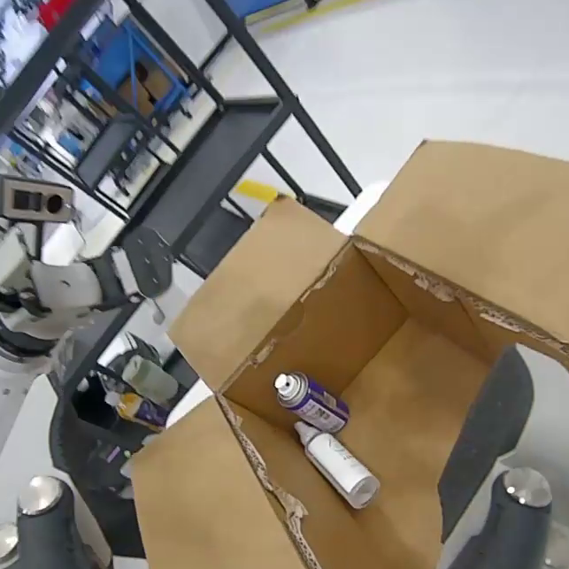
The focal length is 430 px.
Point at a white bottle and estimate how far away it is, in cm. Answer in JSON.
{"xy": [353, 481], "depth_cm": 43.9}
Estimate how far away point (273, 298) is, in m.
0.477
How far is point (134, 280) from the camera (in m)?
0.356
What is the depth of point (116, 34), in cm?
282.4
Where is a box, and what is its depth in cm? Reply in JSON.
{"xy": [483, 248], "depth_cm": 33.6}
